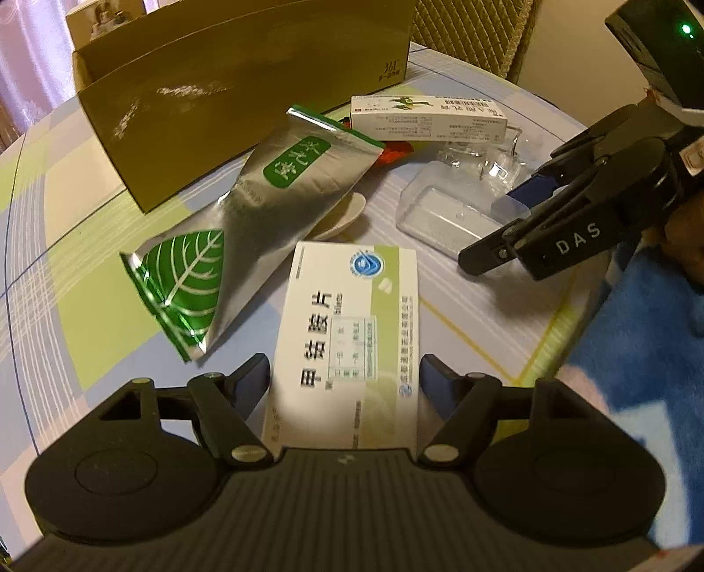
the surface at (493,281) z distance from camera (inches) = 8.1
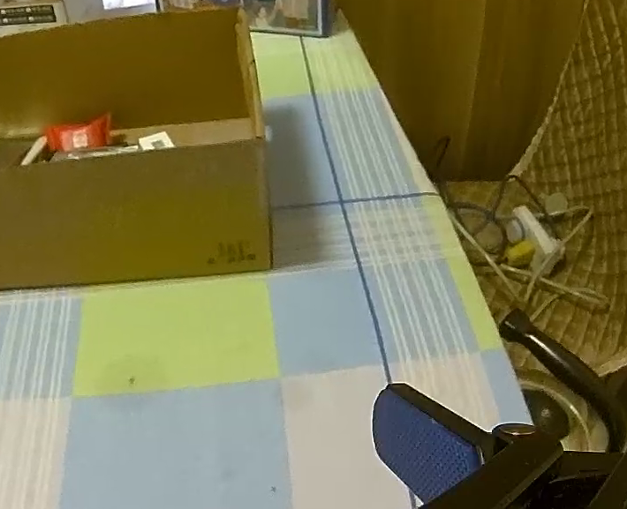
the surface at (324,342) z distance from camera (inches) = 18.7
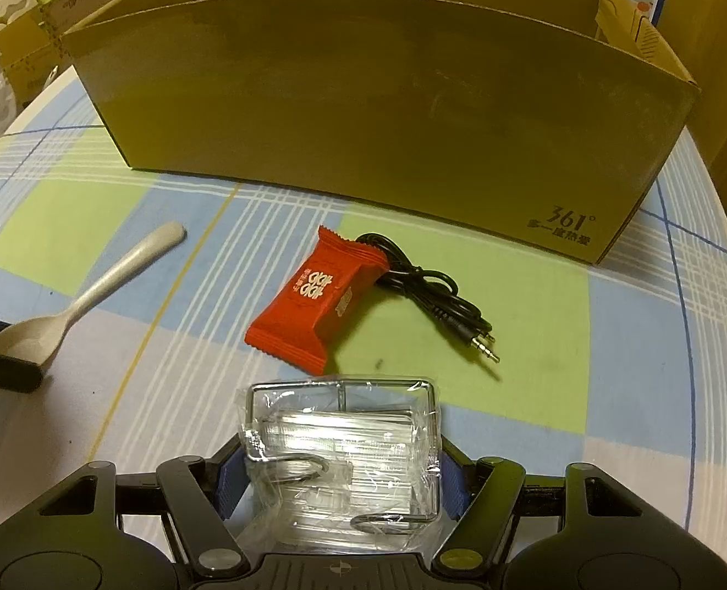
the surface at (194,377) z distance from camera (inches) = 7.1
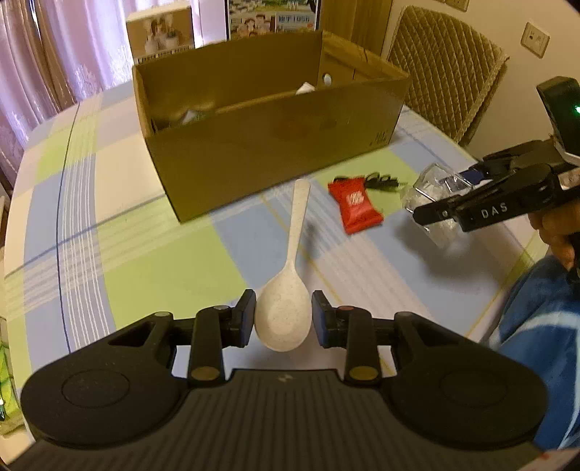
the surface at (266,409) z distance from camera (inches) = 1.9
